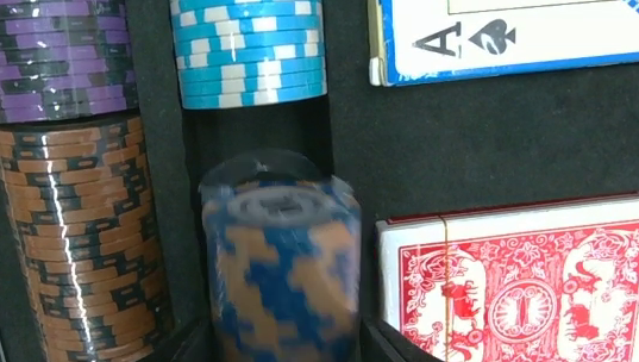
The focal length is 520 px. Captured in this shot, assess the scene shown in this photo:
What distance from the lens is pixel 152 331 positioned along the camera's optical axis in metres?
0.147

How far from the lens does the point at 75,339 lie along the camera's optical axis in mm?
137

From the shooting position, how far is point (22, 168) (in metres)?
0.125

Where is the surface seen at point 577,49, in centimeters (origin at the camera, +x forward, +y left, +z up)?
(14.3, -7.0, 3.5)

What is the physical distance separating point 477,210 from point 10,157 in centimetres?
13.0

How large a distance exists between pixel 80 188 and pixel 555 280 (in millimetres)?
142

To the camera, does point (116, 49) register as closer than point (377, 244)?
Yes

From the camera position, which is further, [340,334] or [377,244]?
[377,244]

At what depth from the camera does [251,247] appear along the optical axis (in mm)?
110

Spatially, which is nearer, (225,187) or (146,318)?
(225,187)

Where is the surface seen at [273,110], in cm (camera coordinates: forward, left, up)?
(15.9, 1.4, 2.2)

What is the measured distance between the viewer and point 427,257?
156 millimetres

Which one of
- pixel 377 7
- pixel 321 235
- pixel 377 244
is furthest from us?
pixel 377 244

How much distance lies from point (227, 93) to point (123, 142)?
1.26 inches

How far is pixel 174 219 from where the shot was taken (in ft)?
0.482

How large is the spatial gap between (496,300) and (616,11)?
8.9 cm

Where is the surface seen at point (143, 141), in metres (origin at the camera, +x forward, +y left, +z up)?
(0.141, 0.049, 0.011)

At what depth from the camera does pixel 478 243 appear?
0.156 meters

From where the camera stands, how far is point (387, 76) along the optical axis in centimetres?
13.6

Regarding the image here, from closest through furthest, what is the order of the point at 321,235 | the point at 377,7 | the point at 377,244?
the point at 321,235, the point at 377,7, the point at 377,244

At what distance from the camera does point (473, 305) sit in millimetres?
162

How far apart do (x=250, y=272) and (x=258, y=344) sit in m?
0.018

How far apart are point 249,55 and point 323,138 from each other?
0.038 m
